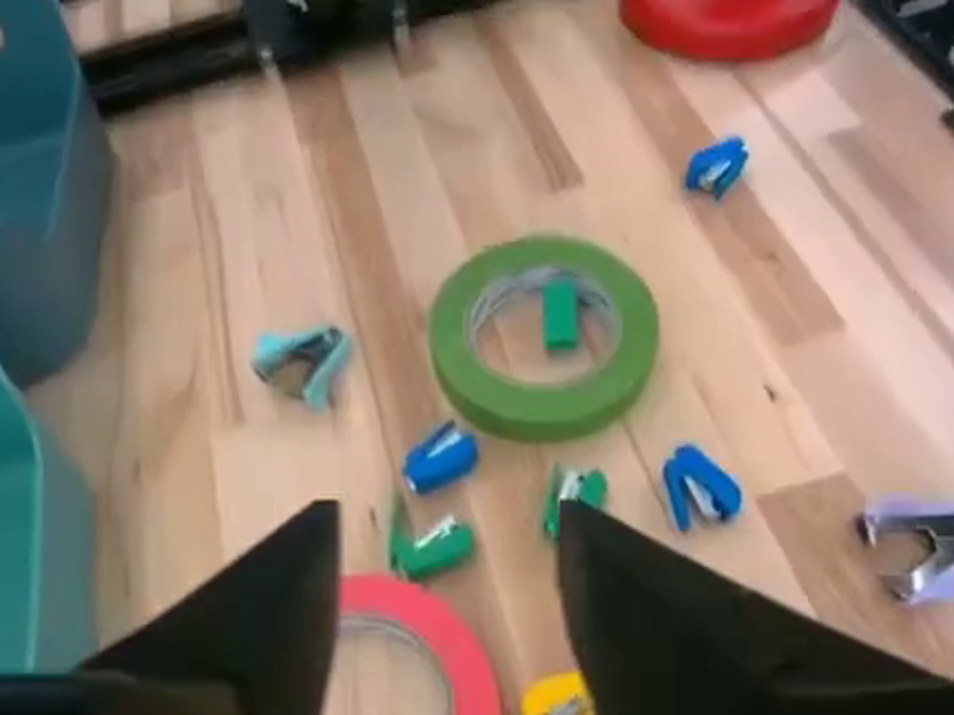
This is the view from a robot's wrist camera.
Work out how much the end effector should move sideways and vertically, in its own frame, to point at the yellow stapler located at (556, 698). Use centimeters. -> 6.0cm right, 16.1cm down
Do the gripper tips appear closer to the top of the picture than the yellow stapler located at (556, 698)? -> yes
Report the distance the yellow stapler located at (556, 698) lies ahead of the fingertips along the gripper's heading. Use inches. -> ~5.6in
